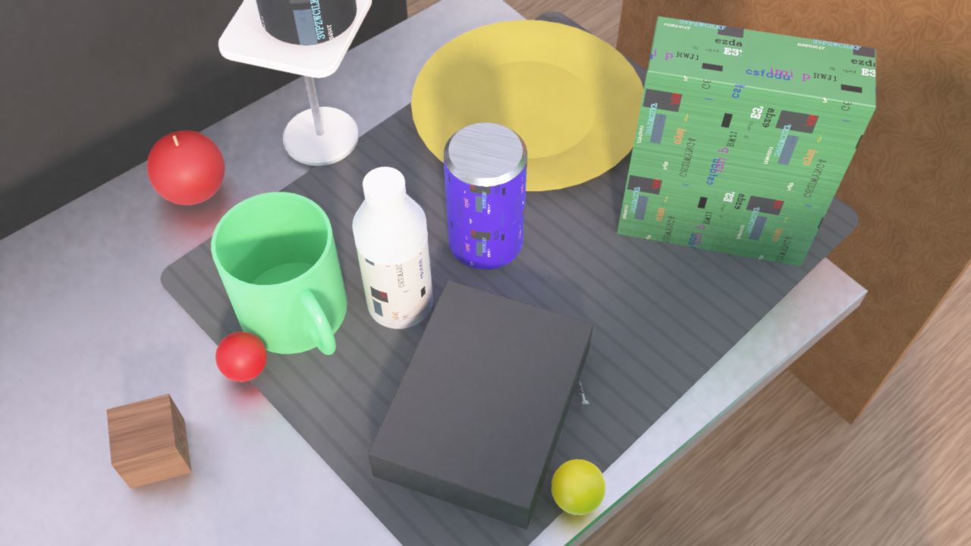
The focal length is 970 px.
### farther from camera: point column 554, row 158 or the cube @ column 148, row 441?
point column 554, row 158

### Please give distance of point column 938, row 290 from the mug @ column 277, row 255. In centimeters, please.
77.2 centimeters

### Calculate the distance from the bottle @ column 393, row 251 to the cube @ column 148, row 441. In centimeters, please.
22.5 centimeters

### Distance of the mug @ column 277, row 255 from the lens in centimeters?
82.8 centimeters

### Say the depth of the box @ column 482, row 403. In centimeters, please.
72.1 centimeters

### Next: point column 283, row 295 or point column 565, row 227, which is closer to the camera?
point column 283, row 295

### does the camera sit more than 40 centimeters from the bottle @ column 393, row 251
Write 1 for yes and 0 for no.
1

